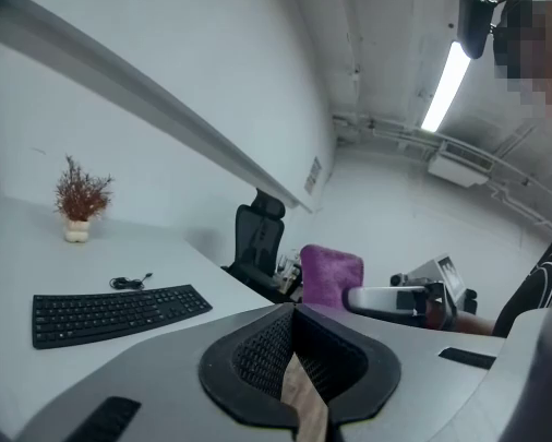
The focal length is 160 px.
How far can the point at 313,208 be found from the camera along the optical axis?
9.897 feet

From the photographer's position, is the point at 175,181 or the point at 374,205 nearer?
the point at 175,181

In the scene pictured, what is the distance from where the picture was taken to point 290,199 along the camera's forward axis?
2.43 m

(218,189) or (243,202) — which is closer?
(218,189)

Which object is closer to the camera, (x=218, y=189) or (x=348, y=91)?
(x=218, y=189)

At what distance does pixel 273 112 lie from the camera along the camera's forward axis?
4.387 ft

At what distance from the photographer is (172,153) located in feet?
3.05

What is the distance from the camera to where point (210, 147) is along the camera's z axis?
1143 millimetres

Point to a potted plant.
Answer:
(80, 200)

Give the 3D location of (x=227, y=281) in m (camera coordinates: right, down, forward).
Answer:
(-0.216, 0.263, 0.692)

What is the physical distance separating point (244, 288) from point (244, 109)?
118.7 cm

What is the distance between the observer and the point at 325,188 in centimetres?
314.9

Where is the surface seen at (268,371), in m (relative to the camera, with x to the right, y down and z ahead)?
(-0.005, 0.083, 0.072)

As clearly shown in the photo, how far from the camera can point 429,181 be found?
2.30 meters

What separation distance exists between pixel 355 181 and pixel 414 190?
1.13 metres

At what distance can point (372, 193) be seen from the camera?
275.3 cm

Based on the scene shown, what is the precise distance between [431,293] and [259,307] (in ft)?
1.83

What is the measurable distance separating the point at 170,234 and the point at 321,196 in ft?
9.02
